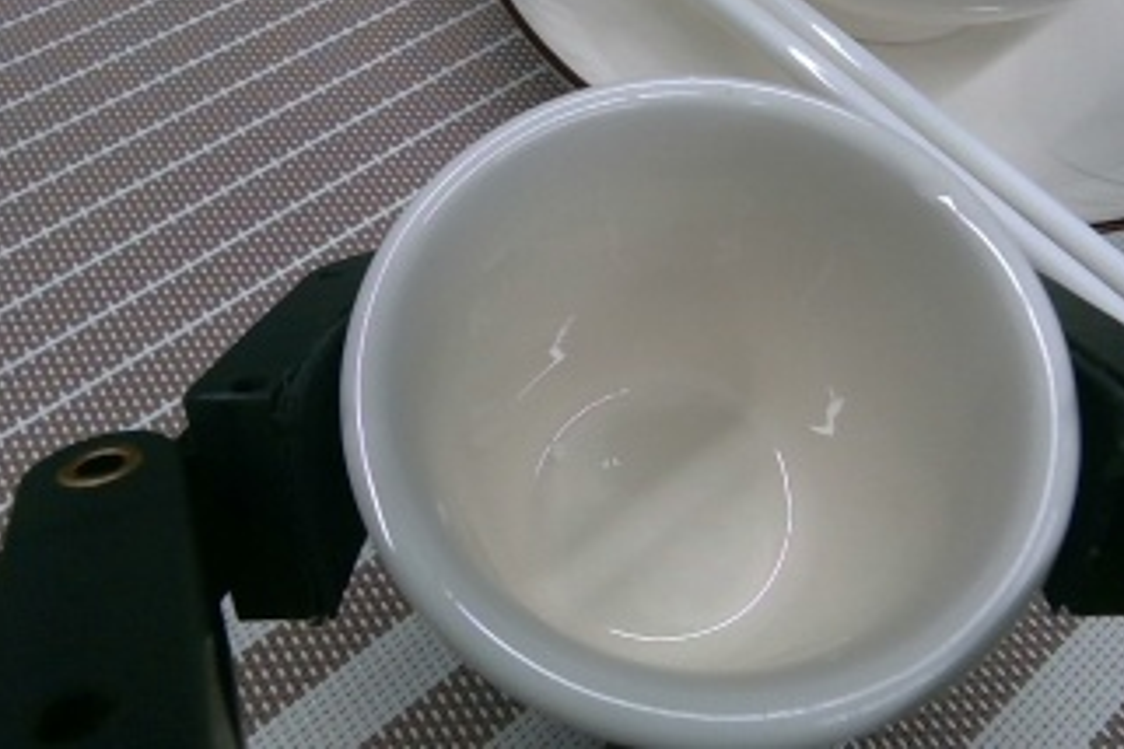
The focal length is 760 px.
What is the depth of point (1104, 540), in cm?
7.6
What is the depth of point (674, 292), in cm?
10.4
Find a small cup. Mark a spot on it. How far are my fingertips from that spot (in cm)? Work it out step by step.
Where the fingertips would meet: at (653, 296), depth ≈ 10.8 cm
Small cup: at (712, 418), depth ≈ 11.2 cm
Ahead = object depth - fingertip depth = 11.2 - 10.8 = 0.4 cm
Right of the fingertips ≈ 0.9 cm
Down from the fingertips ≈ 1.8 cm
Total distance = sqrt(ahead^2 + right^2 + down^2) = sqrt(0.4^2 + 0.9^2 + 1.8^2) = 2.1 cm
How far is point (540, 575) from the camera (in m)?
0.10
